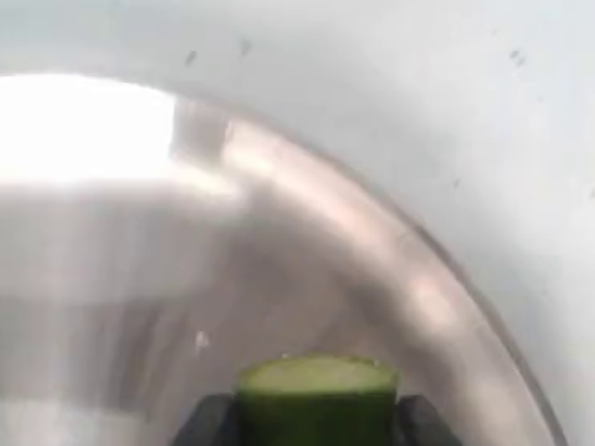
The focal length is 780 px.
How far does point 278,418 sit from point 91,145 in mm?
120

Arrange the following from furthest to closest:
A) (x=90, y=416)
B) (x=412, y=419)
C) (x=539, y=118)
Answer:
(x=539, y=118) > (x=90, y=416) > (x=412, y=419)

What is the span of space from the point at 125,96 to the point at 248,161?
37 mm

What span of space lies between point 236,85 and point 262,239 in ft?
0.151

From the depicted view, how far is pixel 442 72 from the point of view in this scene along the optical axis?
9.11 inches

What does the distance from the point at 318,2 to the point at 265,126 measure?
0.044 metres

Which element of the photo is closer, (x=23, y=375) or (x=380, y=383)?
(x=380, y=383)

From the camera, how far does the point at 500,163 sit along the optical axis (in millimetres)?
225

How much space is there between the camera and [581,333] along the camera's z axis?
213 millimetres

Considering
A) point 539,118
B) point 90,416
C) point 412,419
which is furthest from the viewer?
point 539,118

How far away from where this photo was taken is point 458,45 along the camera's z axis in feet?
0.768

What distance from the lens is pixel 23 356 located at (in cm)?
20.3

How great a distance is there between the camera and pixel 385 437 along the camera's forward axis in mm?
112

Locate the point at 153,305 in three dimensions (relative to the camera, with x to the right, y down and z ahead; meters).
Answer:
(-0.038, 0.022, 0.207)

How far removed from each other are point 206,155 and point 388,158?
0.168ft

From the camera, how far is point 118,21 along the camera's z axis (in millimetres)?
226

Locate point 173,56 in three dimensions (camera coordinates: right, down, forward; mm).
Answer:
(-35, -47, 224)

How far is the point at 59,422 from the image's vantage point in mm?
201

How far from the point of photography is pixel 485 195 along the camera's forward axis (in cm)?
22.2

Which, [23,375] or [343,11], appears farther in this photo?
[343,11]

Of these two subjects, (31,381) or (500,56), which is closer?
(31,381)

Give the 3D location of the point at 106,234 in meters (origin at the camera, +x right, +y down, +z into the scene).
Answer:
(-0.050, 0.003, 0.208)

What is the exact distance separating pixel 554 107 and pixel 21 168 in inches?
5.91
